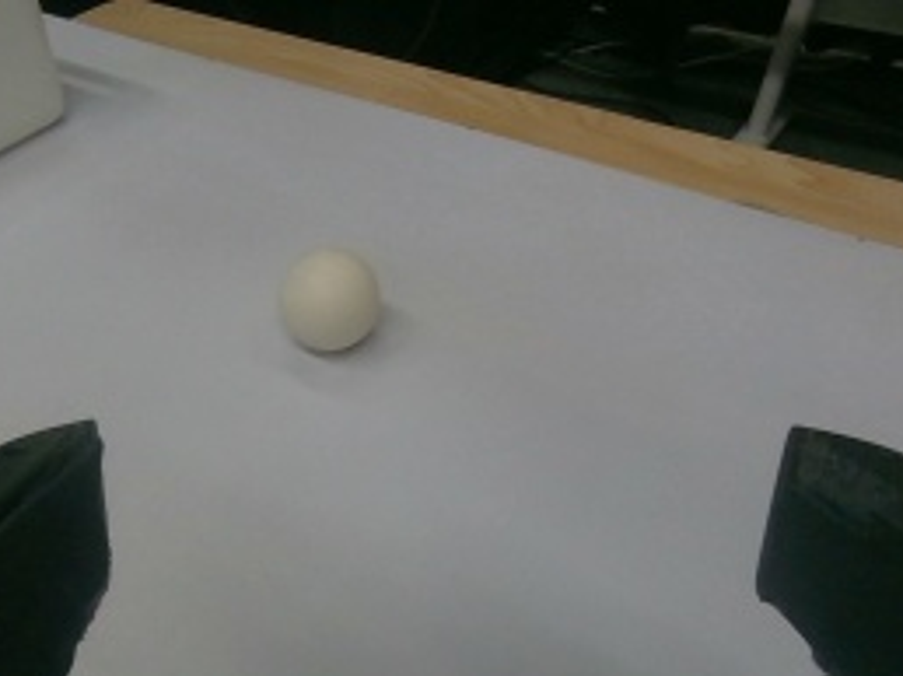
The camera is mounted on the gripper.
Do you know how wide the cream-white ball is? Write numbers in words.
thirty-eight millimetres
